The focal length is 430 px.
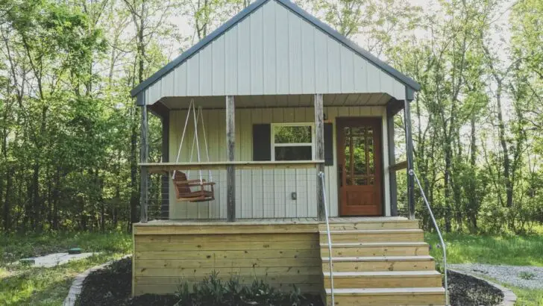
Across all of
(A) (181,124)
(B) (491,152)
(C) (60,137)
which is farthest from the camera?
(B) (491,152)

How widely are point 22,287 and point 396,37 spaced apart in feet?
48.3

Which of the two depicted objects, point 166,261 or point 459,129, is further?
point 459,129

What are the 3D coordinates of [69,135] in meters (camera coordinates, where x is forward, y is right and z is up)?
(13.24, -6.17, 0.54)

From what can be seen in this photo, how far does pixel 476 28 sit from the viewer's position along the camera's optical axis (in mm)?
14938

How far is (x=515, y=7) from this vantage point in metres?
15.4

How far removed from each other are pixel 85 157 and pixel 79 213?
3386 millimetres

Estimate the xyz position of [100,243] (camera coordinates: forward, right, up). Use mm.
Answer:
(11375, -4499, -2382)

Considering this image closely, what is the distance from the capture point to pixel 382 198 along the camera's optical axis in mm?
8078

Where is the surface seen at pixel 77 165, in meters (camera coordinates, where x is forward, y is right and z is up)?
(13.34, -5.96, -0.38)

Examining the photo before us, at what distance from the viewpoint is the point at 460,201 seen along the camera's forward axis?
1411cm

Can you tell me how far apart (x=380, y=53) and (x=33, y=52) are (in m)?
12.6

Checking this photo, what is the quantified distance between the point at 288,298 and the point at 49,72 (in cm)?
1315

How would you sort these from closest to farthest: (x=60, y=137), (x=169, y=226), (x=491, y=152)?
(x=169, y=226) → (x=60, y=137) → (x=491, y=152)

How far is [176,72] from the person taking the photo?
6703 mm

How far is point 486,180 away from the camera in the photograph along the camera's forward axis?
13961mm

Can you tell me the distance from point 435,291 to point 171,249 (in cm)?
356

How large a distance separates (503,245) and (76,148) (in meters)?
12.0

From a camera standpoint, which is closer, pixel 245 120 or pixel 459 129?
pixel 245 120

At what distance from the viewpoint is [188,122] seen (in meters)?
8.22

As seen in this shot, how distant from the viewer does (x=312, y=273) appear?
6141 mm

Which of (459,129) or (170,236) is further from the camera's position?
(459,129)

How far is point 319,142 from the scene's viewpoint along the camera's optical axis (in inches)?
250
